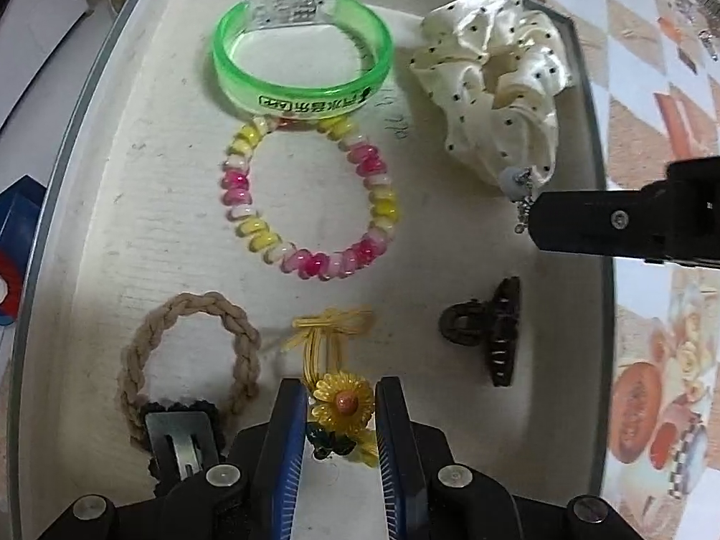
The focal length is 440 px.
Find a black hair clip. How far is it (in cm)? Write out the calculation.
Pixel: (470, 323)
Opposite edges: (438, 327), (518, 332)
Size in pixels = sqrt((518 - 438)**2 + (332 - 327)**2) = 80 px
Physical size ~ 3.1 cm
Distance = focal length * physical size / size in pixels = 440 * 3.1 / 80 = 17.1 cm
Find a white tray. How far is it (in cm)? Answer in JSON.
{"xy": [135, 229], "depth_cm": 15.7}
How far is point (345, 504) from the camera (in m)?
0.150
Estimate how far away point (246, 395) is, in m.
0.151
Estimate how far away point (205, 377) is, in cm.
15.0
